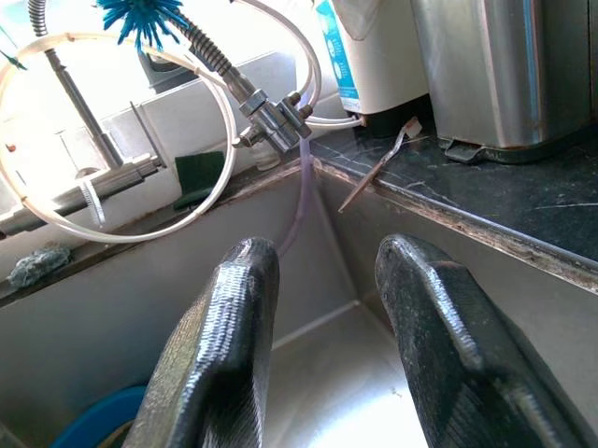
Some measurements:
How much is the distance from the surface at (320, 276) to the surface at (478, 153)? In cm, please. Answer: Approximately 28.0 centimeters
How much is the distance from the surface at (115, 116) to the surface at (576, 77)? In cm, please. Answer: Approximately 41.7 centimeters
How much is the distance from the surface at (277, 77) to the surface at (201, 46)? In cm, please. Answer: Approximately 20.4 centimeters
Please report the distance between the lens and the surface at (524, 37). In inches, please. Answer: Approximately 8.8 inches
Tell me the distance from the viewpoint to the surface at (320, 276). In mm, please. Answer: Approximately 498 millimeters
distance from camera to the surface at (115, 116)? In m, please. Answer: Approximately 0.406 meters
